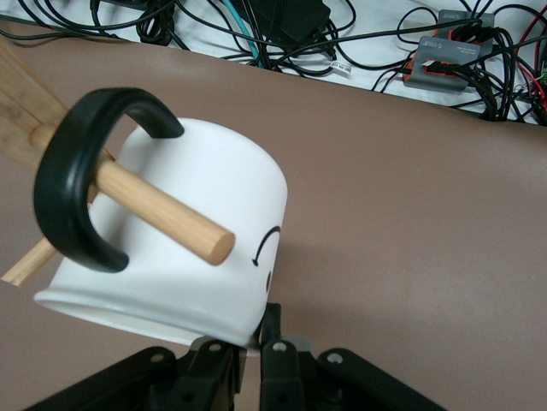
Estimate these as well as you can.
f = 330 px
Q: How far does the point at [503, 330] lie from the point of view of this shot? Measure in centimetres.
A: 43.6 cm
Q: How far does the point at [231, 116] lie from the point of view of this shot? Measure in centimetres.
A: 45.7 cm
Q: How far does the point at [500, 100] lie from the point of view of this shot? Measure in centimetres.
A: 51.5 cm
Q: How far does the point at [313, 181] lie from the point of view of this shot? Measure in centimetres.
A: 45.1 cm
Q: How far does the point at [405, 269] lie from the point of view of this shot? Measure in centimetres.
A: 43.9 cm
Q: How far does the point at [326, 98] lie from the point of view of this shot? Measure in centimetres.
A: 48.1 cm
